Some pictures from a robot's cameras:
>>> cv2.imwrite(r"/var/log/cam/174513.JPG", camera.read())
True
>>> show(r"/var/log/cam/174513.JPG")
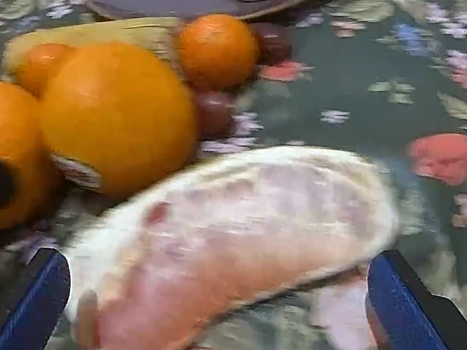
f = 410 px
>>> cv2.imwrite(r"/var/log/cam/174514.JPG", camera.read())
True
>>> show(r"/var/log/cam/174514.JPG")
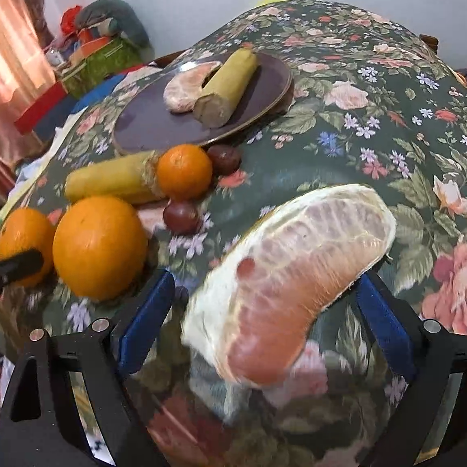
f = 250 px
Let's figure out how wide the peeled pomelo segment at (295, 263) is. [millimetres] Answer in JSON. {"answer_mm": 48}
